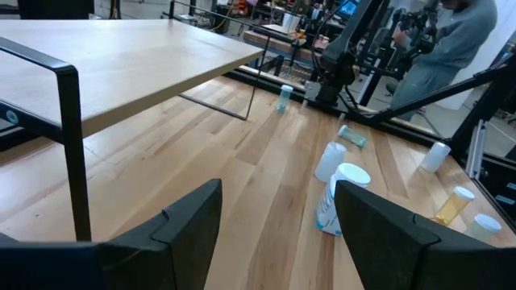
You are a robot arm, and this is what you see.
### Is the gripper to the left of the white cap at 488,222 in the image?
Yep

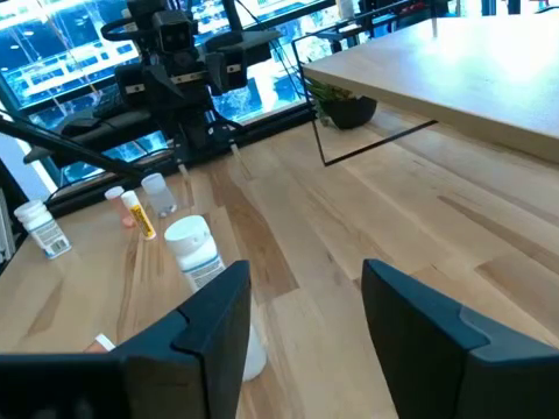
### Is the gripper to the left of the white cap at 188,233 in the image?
Nope

